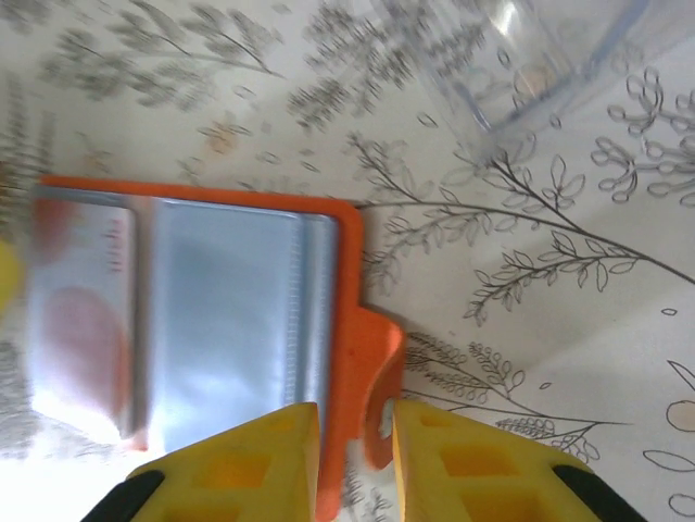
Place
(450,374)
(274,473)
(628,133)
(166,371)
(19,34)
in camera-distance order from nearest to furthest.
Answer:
(274,473)
(628,133)
(450,374)
(166,371)
(19,34)

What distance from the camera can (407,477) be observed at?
72mm

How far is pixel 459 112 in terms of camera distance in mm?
113

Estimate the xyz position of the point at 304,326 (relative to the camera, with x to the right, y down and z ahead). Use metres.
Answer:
(-0.014, 0.019, 0.125)

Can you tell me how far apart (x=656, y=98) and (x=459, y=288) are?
0.064m

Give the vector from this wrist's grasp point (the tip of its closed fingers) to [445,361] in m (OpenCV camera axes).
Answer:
(0.026, -0.007, 0.028)

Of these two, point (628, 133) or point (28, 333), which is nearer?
point (628, 133)

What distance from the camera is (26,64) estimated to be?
172 mm

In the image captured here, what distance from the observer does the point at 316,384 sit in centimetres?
12.8

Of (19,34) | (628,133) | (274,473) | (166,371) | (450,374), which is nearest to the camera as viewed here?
(274,473)

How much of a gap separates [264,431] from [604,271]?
3.46 inches

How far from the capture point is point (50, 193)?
0.164m

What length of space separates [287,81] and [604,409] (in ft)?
0.420

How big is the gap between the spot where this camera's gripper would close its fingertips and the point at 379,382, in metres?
0.032

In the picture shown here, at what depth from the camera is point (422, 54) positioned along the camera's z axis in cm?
11.5

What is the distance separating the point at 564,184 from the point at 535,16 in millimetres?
42

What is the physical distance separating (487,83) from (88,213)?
0.466 feet

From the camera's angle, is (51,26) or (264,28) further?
(51,26)

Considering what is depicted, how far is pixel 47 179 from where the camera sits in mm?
174

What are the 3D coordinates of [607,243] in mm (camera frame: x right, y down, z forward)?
(63, -4, 103)

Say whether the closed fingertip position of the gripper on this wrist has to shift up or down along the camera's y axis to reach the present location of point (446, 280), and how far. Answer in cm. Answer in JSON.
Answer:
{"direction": "up", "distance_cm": 3.0}

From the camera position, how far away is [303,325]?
125 mm

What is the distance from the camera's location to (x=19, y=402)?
0.198 meters

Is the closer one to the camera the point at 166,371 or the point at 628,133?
the point at 628,133

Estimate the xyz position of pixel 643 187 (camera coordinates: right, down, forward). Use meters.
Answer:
(0.069, -0.017, 0.100)

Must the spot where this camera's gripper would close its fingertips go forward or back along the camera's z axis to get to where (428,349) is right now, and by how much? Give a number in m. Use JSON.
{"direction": "forward", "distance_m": 0.030}

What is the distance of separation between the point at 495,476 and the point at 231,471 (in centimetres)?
4.3
